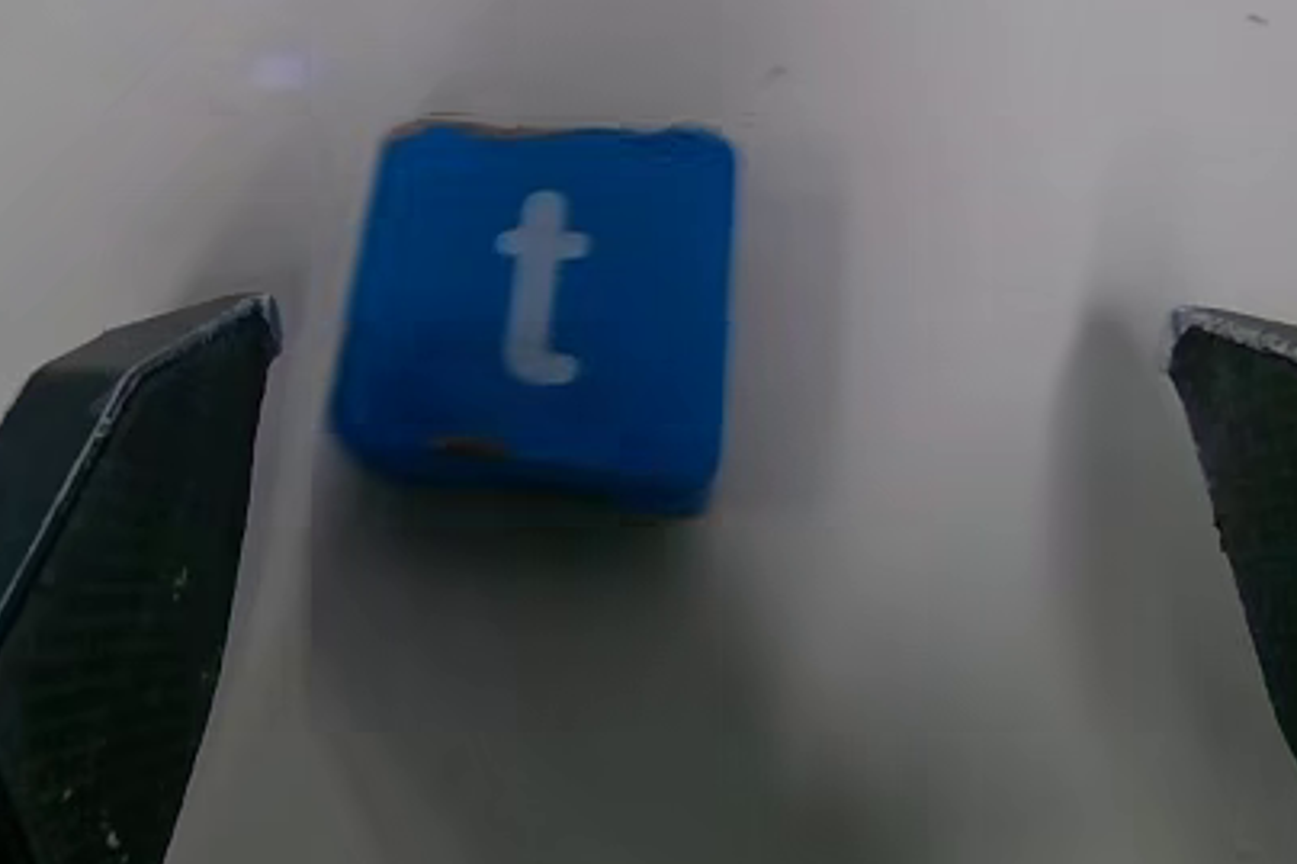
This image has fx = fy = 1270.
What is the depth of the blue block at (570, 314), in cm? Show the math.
Physical span ≈ 2.8 cm
Endpoints: (350, 300), (725, 324)
Apparent span = √((725 - 350)² + (324 - 300)²) = 376 px
Depth = focal length × physical span / apparent span = 1270 × 2.8 / 376 = 9.5 cm
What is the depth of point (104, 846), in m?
0.067
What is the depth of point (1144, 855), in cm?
8.8
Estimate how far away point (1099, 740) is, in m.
0.091
